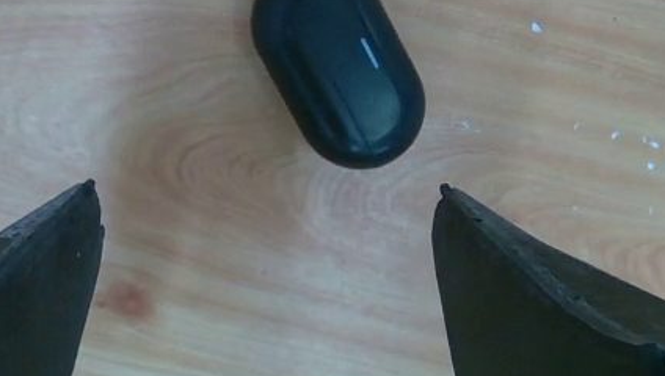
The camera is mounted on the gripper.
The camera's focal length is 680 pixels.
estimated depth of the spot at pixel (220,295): 22.4 centimetres
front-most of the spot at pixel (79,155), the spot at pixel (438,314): the spot at pixel (79,155)
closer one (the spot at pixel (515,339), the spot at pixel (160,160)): the spot at pixel (515,339)
